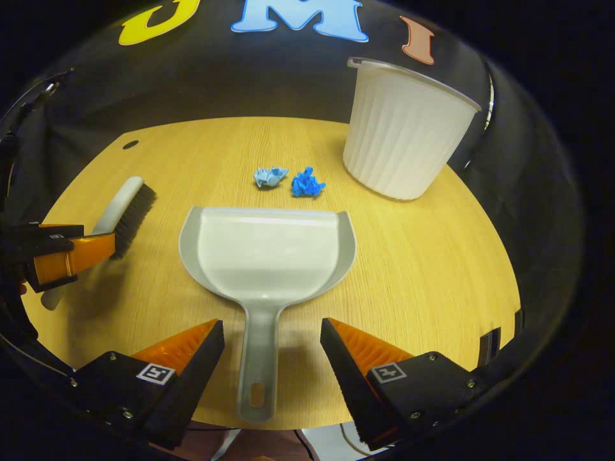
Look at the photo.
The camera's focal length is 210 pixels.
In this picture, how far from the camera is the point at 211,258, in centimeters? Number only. 19.9
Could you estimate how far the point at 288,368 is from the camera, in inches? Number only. 5.9
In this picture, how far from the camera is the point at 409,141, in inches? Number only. 9.0
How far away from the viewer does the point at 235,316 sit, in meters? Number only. 0.170
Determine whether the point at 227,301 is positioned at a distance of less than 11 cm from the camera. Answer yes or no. no
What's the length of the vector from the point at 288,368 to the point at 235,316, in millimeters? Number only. 75
